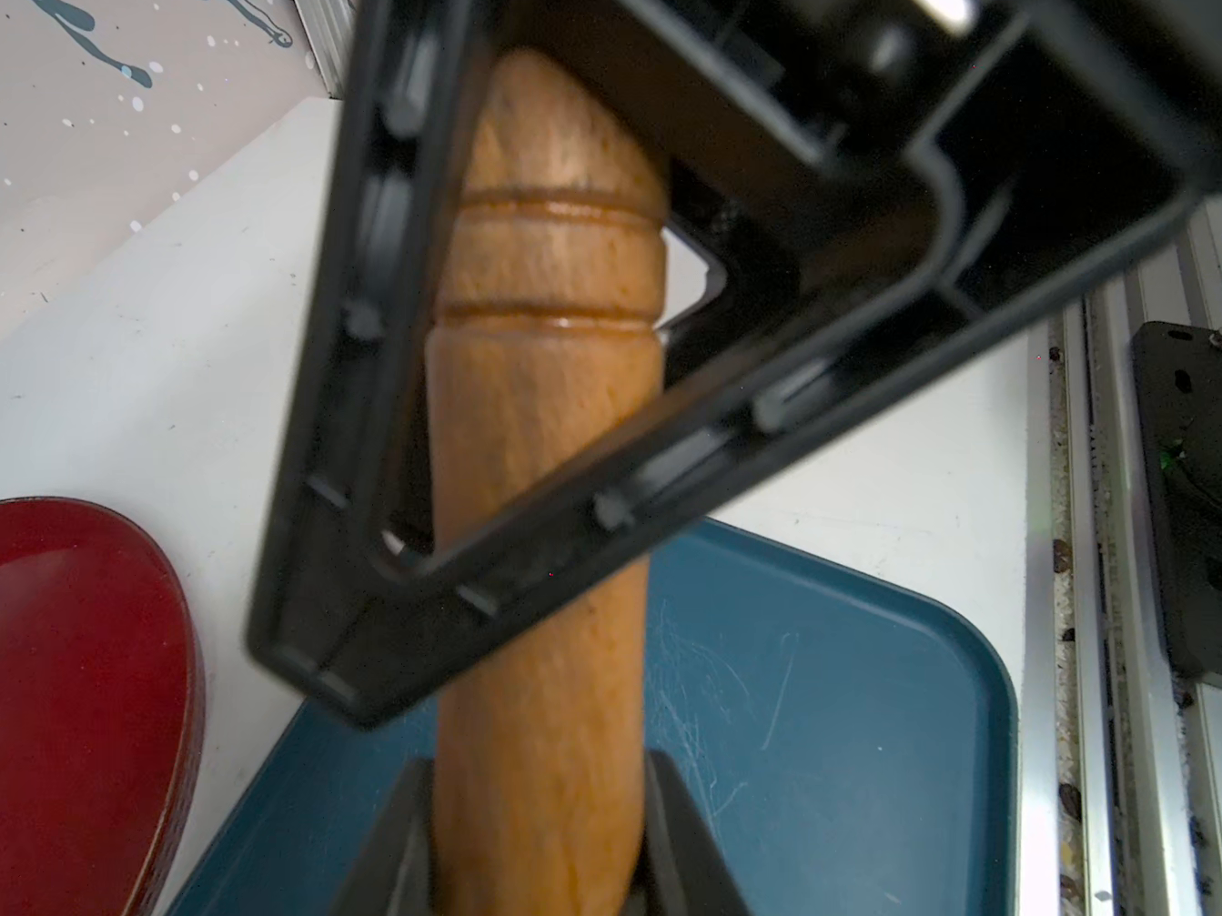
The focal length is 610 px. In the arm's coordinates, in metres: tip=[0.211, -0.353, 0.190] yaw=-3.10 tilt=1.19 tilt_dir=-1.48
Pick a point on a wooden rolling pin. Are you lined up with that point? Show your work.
Wooden rolling pin: pixel (543, 426)
Spot straight below the gripper: (549, 776)
Gap right in the image ≈ 0.008 m
Gap up in the image ≈ 0.016 m
Image right, in the arm's axes = (cos(yaw), sin(yaw)) = (cos(-3.10), sin(-3.10)) = (-0.999, -0.042)
Image up, in the arm's axes = (-sin(yaw), cos(yaw)) = (0.042, -0.999)
Move = gap right × image right + gap up × image up = 0.008 × (-0.999, -0.042) + 0.016 × (0.042, -0.999) = (-0.007, -0.016) m
Target = tip + move = (0.211, -0.353) + (-0.007, -0.016) = (0.204, -0.369) m
Length of the move = √((-0.007)² + (-0.016)²) = 0.017 m
Lined up (within 0.02 m)? 0.017 < 0.02, so yes
